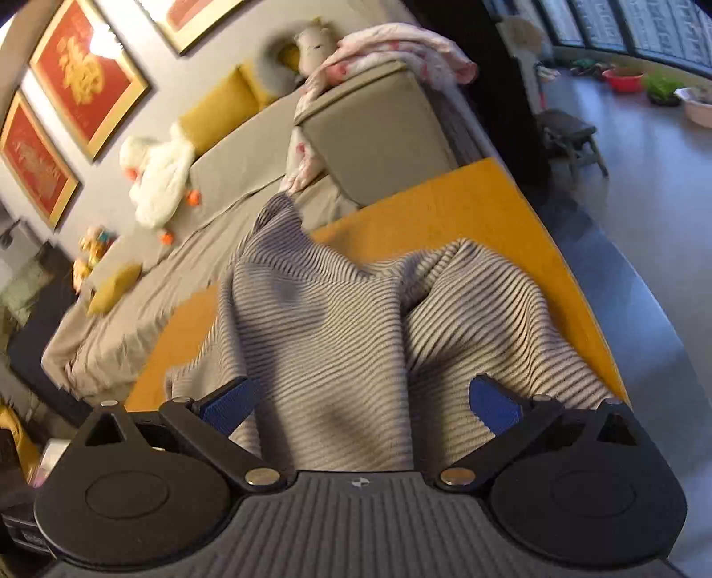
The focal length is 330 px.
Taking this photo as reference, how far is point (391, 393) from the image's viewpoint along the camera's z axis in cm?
13.8

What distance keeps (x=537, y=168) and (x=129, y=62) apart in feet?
6.35

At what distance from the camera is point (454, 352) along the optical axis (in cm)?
15.1

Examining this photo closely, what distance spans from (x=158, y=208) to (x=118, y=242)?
19.36 inches

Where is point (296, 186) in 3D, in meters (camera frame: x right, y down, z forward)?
(-0.166, -0.299, 0.809)

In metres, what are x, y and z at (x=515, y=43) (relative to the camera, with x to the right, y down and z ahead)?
(0.613, -1.026, 0.906)

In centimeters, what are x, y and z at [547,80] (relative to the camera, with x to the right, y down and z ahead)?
(155.3, -185.6, 198.6)

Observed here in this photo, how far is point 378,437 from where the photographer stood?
128 mm

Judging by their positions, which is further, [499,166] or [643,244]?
[643,244]

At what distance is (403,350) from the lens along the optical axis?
0.515ft

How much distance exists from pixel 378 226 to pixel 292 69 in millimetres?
1054

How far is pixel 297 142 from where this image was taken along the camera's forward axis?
2.605 ft

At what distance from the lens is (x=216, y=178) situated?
124.0 centimetres

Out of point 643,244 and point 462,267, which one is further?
point 643,244

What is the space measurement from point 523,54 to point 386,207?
1.25 metres

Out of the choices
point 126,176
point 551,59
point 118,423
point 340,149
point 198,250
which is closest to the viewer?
point 118,423

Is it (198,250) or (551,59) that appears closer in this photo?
(198,250)

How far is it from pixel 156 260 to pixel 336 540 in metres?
1.86

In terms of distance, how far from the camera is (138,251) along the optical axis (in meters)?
1.52

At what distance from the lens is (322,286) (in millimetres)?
223

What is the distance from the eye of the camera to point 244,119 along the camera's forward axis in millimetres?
1177

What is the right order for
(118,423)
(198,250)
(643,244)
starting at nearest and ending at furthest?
(118,423) → (643,244) → (198,250)

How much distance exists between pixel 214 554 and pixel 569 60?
3.60 meters
